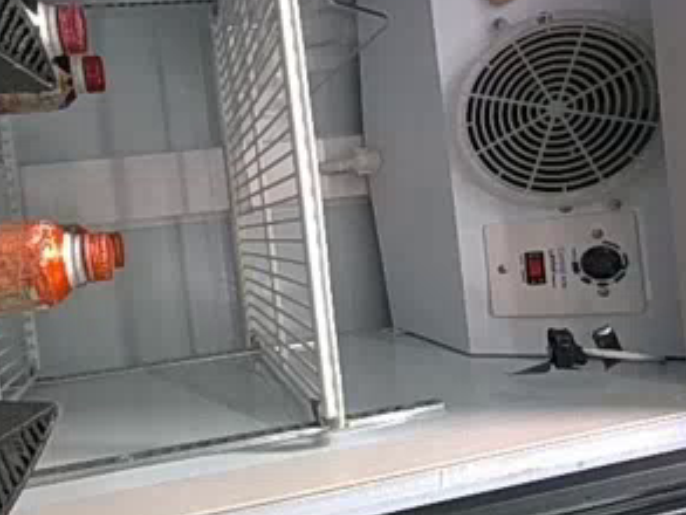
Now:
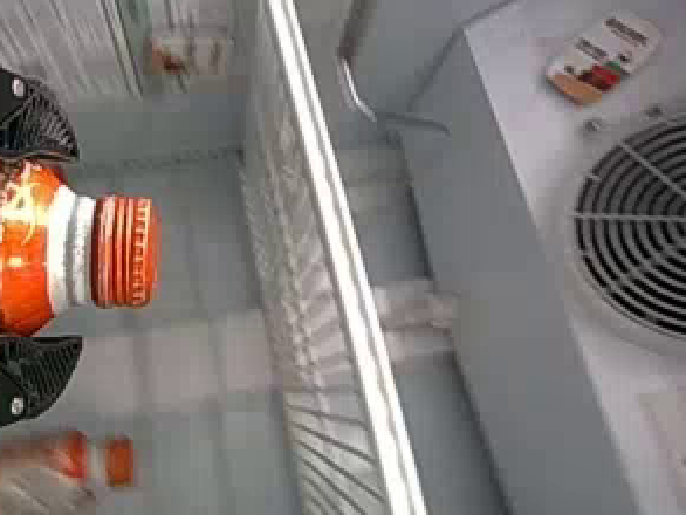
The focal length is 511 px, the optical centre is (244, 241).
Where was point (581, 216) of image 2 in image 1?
[474, 96]
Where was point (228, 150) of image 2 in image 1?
[203, 1]
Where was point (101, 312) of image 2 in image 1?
[83, 134]
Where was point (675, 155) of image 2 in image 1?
[545, 56]
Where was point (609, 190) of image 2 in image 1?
[496, 78]
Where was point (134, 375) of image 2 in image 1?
[113, 194]
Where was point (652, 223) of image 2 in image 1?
[517, 106]
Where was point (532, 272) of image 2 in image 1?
[433, 135]
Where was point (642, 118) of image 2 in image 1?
[533, 23]
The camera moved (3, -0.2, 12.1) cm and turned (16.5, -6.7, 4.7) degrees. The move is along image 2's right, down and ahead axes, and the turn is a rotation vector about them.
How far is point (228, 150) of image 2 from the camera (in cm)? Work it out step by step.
Same point in image 1: (203, 1)
Lens distortion: small
Corrected for the turn = (203, 1) rotated by (-16.5, 6.7, -4.7) degrees = (252, 165)
Parallax in x = 252 - 228 = 24 px
Pixels from centre = 252 - 244 = 8 px
Depth = (focal length · move right - pixels from centre · move ahead) / parallax = (511 · 3 - 8 · 12.1) / 24 = (1533 - 96.8) / 24 = 1436.2 / 24 = 59.8 cm
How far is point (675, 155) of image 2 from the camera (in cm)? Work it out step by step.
Same point in image 1: (545, 56)
Lens distortion: small
Corrected for the turn = (545, 56) rotated by (-16.5, 6.7, -4.7) degrees = (596, 177)
Parallax in x = 596 - 675 = -79 px
Pixels from centre = 596 - 244 = 352 px
Depth = (focal length · move right - pixels from centre · move ahead) / parallax = (511 · 3 - 352 · 12.1) / (-79) = (1533 - 4259.2) / (-79) = -2726.2 / (-79) = 34.5 cm
